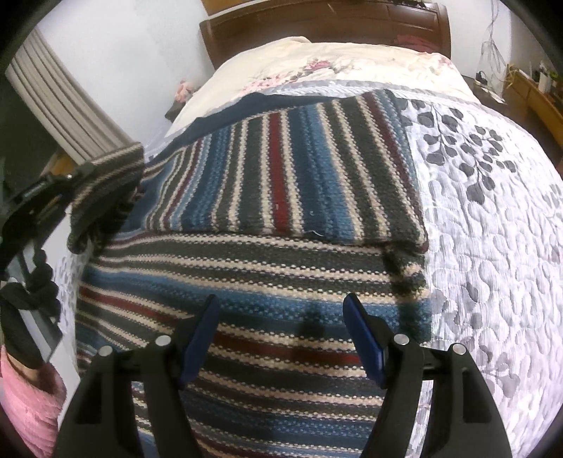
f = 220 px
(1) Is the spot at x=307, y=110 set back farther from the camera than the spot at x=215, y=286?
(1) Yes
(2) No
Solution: 1
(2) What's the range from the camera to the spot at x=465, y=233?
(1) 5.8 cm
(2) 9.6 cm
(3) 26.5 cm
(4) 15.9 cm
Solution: 4
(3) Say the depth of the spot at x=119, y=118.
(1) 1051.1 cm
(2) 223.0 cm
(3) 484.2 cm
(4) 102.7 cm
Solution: 4
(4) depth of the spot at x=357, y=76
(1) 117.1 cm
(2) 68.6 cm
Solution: 2
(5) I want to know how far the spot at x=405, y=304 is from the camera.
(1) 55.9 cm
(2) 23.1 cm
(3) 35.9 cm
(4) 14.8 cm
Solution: 4
